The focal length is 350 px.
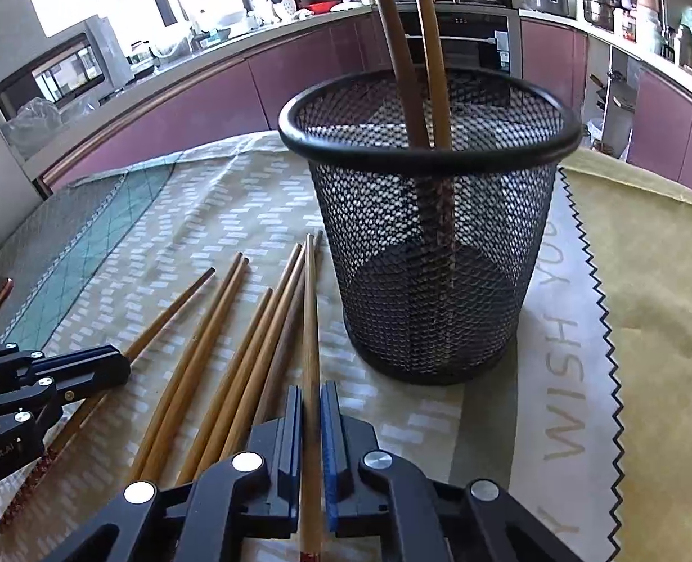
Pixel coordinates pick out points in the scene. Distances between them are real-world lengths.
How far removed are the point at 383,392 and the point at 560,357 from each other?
3.15 inches

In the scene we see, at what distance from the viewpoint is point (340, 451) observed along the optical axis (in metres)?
0.08

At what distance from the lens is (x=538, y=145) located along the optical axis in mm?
61

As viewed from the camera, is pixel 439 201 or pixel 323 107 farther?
pixel 323 107

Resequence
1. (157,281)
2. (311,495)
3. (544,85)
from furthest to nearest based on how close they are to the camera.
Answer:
(544,85), (157,281), (311,495)

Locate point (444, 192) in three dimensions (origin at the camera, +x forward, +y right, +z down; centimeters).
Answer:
(7.0, 2.1, -1.9)

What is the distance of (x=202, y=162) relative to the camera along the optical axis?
296mm

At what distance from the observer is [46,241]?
0.30m

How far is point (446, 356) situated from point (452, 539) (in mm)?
66

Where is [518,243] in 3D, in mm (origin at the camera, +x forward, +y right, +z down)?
(87, 48, -11)

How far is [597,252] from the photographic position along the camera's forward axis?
16.1 cm

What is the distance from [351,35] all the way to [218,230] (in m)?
1.89

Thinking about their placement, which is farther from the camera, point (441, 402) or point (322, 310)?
point (322, 310)

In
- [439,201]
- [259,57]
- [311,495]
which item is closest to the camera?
[439,201]

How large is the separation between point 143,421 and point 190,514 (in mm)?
106

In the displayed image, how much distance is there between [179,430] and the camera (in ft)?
0.43

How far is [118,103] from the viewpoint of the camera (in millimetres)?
554

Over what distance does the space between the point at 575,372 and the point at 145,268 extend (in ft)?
0.87

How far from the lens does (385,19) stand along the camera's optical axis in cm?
10.8

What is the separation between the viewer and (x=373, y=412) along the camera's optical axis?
0.13 meters

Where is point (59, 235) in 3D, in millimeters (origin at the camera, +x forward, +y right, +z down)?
(299, -329, -63)

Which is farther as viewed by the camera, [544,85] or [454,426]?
[544,85]

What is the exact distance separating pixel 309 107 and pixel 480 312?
0.09 metres
